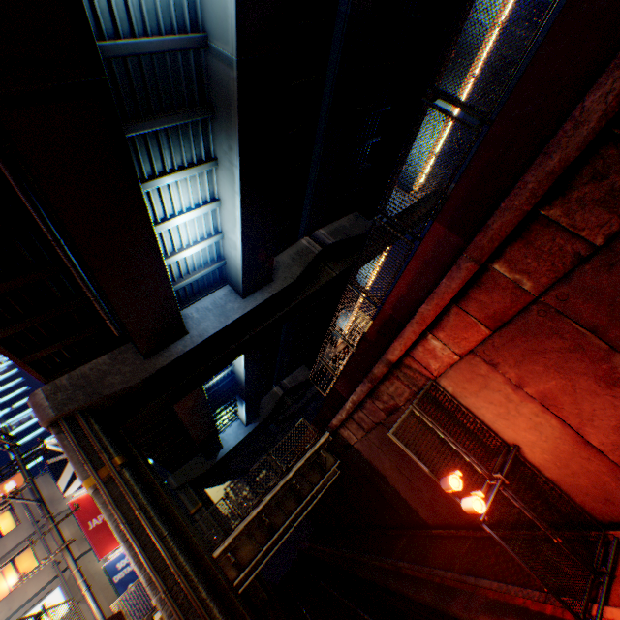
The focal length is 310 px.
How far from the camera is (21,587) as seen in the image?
17.6 metres

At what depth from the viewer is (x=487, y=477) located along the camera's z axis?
7.26 metres

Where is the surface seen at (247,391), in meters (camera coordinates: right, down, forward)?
(-5.78, 7.57, 28.66)

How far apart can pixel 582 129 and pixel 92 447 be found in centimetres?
1635

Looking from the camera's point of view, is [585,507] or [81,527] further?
[81,527]

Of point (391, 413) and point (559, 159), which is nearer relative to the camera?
point (559, 159)

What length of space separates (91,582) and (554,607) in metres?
23.4

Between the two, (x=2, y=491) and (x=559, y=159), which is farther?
(x=2, y=491)

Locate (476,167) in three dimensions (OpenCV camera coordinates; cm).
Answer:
(281, -241, 523)

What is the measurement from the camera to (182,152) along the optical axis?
1041 cm

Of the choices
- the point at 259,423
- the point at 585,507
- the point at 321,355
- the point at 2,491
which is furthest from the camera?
the point at 259,423

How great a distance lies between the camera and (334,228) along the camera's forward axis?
21.1 meters

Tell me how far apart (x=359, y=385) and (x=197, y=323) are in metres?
8.72

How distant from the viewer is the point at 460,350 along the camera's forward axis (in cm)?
728

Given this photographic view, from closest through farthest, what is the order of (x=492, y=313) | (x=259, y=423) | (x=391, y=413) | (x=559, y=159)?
(x=559, y=159), (x=492, y=313), (x=391, y=413), (x=259, y=423)

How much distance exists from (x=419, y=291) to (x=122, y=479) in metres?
12.4

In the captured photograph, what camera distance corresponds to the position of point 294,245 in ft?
64.1

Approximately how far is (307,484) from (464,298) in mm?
14082

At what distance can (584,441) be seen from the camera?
6.30 meters

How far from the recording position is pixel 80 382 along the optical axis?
42.3 feet

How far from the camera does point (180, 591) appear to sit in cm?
1030

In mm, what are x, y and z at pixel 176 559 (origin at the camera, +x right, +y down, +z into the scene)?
(-4612, 8638, 10734)

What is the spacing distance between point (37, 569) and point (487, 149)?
1839cm
